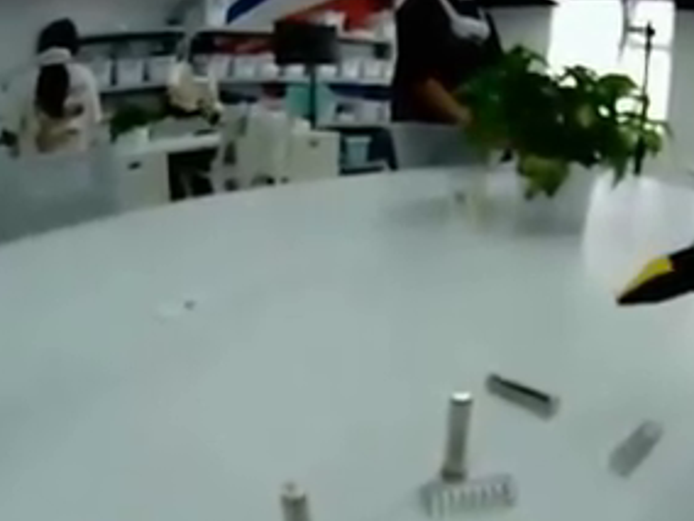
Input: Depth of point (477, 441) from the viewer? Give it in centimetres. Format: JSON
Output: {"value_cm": 31.7}
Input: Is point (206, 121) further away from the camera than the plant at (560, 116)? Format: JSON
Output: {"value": true}
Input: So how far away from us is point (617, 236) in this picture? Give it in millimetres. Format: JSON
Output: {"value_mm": 854}
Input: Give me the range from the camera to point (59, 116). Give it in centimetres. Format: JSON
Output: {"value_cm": 188.3}
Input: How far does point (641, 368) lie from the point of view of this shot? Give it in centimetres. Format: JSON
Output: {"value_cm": 39.5}
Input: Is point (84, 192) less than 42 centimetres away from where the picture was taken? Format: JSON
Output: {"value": false}
